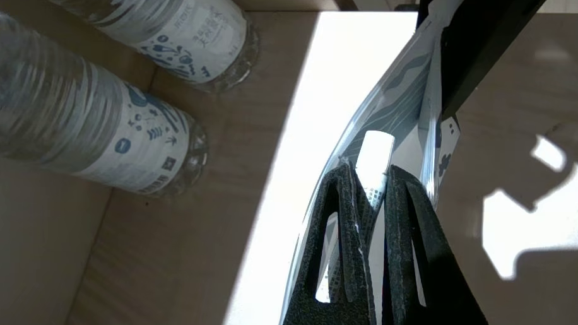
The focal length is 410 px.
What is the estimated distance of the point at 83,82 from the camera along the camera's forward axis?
238mm

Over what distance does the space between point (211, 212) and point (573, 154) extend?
0.233 metres

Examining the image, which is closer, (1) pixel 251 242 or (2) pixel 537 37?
(2) pixel 537 37

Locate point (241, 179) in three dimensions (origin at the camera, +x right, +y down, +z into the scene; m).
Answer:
(-0.033, 0.013, 0.299)

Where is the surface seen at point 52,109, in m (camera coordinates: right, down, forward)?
(-0.119, -0.026, 0.224)

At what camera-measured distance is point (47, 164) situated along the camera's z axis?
243mm

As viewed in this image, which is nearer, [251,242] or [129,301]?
[251,242]

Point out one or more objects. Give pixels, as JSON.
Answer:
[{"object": "bag", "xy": [390, 99]}]

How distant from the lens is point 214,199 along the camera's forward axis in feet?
1.006

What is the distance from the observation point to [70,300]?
1.139ft

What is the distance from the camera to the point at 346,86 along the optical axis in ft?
0.912

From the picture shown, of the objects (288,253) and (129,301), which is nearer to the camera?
(288,253)

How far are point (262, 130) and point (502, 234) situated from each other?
17.5 cm

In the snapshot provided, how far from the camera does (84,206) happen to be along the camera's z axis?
0.345 meters

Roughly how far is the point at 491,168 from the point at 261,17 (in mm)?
214

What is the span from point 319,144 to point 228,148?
75 millimetres

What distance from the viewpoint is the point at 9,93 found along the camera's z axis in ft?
0.688

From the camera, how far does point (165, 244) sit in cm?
31.8
